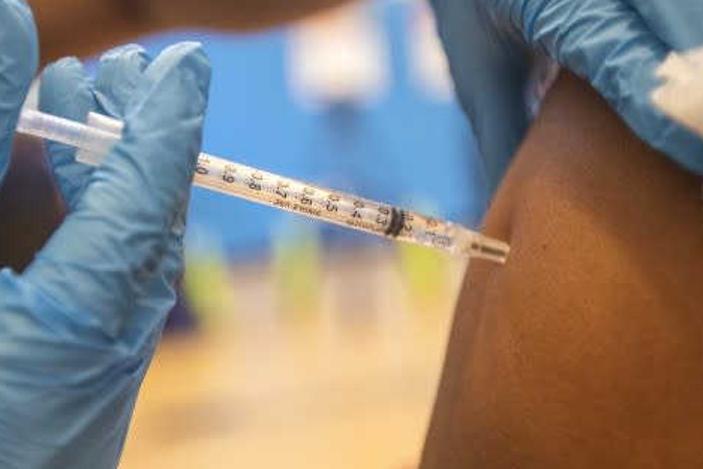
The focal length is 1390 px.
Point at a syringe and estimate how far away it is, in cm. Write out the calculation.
Location: (279, 189)
Opposite edges: (23, 117), (504, 252)
Apparent size = √((504 - 23)² + (252 - 117)²) = 500 px
Actual size ≈ 11.2 cm
Distance = focal length · actual size / apparent size = 1390 · 11.2 / 500 = 31.1 cm
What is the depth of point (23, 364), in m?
0.272
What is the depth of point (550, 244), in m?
0.283
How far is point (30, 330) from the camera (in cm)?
27.1
